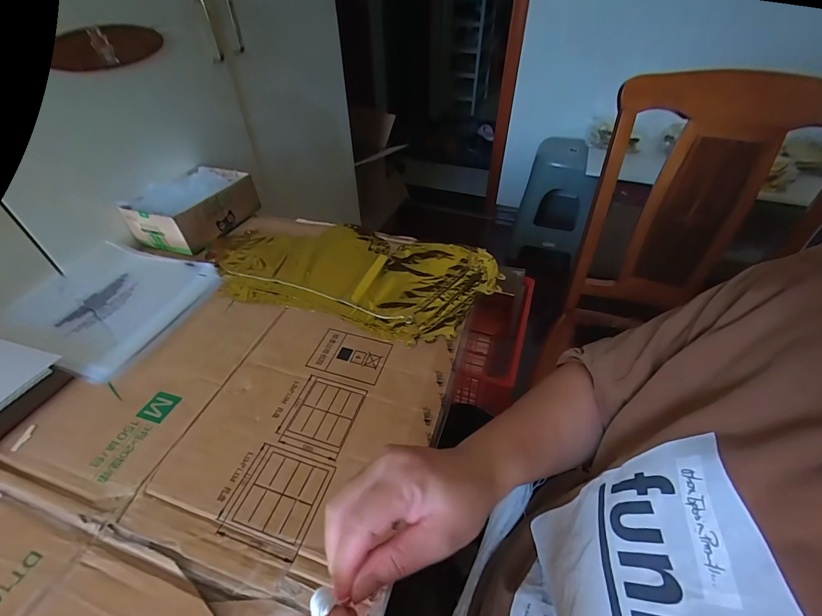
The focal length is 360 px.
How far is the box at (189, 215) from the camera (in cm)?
64.9
